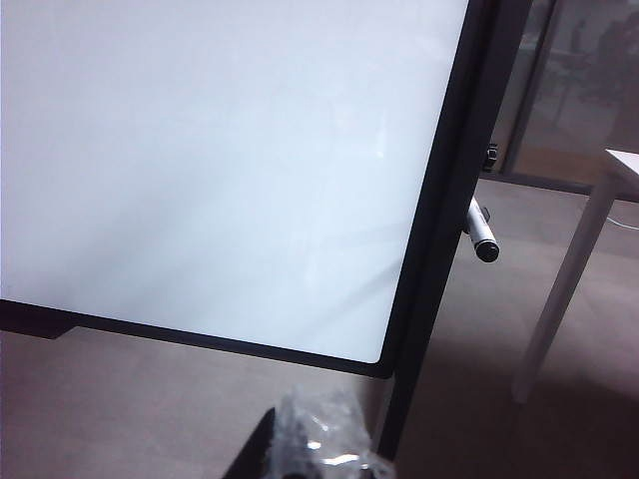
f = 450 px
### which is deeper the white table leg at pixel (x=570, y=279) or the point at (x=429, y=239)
The white table leg at pixel (x=570, y=279).

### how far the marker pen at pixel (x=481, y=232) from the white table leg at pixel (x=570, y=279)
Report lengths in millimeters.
1007 mm.

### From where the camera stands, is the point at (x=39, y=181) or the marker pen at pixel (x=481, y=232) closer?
The marker pen at pixel (x=481, y=232).

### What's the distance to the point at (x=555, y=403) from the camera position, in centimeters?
141 cm.

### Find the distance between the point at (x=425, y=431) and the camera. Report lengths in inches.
50 in.

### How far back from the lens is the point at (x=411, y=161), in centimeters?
36 cm.

